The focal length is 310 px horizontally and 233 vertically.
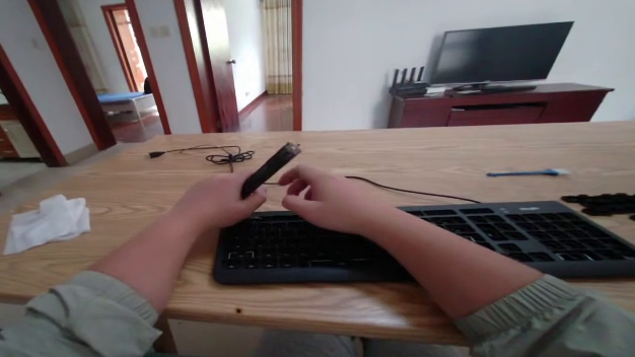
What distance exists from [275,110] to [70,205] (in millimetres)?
5808

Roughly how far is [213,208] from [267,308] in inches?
5.64

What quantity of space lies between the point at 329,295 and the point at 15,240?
17.06 inches

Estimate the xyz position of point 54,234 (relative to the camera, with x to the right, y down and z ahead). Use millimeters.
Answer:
(-362, 99, 359)

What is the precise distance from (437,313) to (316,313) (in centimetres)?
10.4

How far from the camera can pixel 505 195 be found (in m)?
0.509

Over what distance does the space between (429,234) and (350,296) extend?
0.104 metres

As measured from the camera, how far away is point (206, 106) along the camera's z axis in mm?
2738

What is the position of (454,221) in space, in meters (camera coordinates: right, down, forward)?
(0.159, 0.071, 0.419)

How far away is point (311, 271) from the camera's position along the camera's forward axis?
31.8 centimetres

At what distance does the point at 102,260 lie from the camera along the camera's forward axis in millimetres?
249

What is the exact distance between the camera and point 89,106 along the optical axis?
100.52 inches

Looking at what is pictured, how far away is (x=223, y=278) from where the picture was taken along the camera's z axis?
0.297 metres

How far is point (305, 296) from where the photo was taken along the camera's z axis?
0.955 feet

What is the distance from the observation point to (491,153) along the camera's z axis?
73.2 centimetres

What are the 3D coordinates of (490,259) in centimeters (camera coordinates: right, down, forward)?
(12.9, 8.4, 26.9)

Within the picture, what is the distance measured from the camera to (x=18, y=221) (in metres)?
0.394

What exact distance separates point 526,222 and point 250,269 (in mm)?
327
